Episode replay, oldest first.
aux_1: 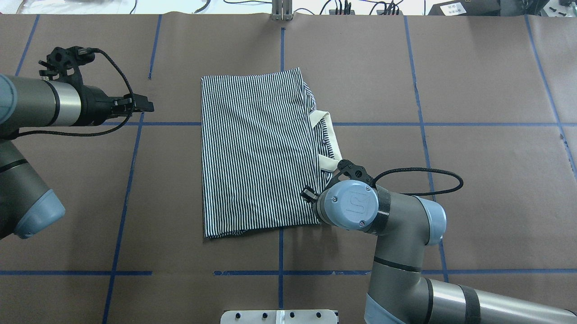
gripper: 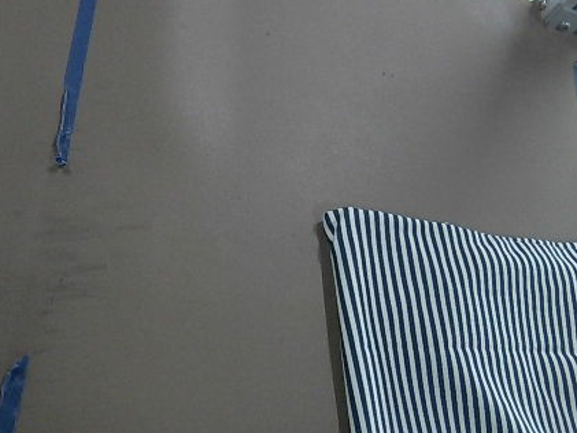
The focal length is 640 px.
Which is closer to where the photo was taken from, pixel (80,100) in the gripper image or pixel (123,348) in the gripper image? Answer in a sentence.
I'd say pixel (123,348) in the gripper image.
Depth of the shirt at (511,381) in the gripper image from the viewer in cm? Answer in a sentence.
It's roughly 39.0 cm from the lens.
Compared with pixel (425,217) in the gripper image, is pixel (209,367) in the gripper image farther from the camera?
nope
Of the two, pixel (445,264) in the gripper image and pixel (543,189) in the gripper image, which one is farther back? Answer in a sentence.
Pixel (543,189) in the gripper image is the more distant one.
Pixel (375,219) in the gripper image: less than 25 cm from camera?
nope
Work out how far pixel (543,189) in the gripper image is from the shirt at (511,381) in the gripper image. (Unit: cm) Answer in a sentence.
They're about 15.9 cm apart.
